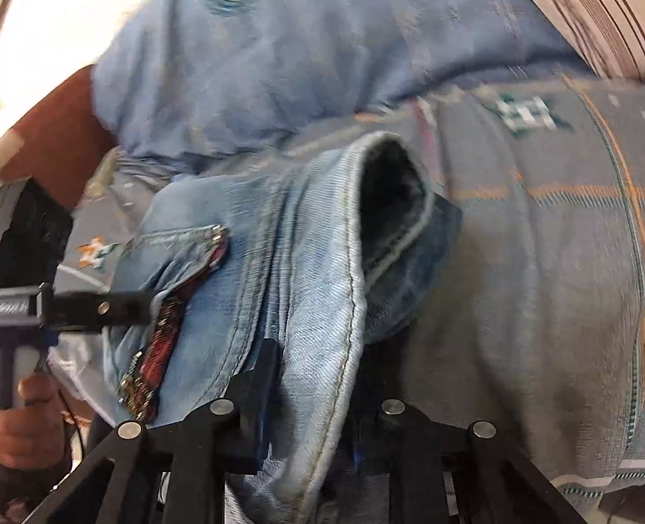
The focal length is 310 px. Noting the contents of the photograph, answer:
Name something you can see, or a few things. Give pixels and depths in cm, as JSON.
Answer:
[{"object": "blue striped pillow", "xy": [347, 40], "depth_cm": 39.8}, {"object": "red plaid strip", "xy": [163, 340], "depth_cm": 12.9}]

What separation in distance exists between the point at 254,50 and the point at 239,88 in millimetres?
81

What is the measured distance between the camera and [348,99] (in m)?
0.469

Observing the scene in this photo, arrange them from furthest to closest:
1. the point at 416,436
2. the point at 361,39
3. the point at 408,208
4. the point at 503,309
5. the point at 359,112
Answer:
the point at 359,112, the point at 361,39, the point at 503,309, the point at 408,208, the point at 416,436

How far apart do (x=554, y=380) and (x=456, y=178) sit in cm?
19.8

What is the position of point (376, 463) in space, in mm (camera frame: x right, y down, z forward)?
(14, 48, 63)

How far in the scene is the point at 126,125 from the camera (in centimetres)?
61.7

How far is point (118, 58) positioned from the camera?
20.17 inches

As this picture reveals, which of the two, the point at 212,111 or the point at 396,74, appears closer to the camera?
the point at 396,74

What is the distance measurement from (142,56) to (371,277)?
2.382 ft

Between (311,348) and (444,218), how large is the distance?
9.1cm

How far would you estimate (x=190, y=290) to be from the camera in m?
0.134

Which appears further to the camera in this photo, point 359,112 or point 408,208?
point 359,112

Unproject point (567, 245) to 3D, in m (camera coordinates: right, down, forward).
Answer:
(0.187, -0.014, 0.181)

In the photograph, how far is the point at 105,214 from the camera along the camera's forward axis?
598mm

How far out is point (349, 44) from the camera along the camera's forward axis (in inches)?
15.77

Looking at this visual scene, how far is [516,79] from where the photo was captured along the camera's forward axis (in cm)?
33.0

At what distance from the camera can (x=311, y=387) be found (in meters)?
0.085
